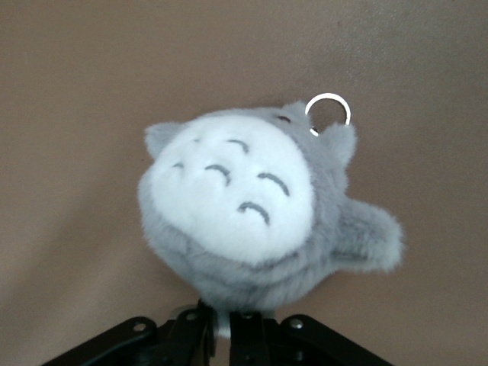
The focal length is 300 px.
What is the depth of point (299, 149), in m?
0.117
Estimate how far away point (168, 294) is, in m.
0.184
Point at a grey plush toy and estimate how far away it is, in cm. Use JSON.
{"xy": [249, 215], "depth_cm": 10.7}
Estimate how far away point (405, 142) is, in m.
0.160
